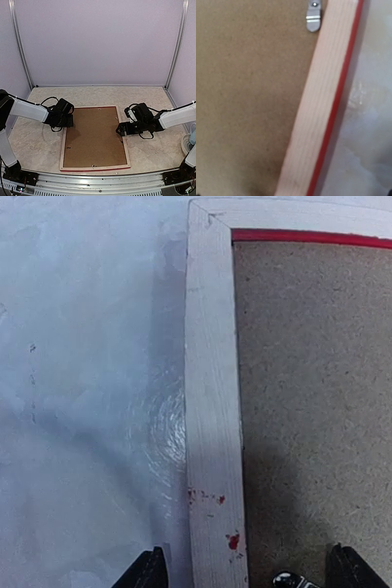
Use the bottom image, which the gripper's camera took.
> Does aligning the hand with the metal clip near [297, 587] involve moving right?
yes
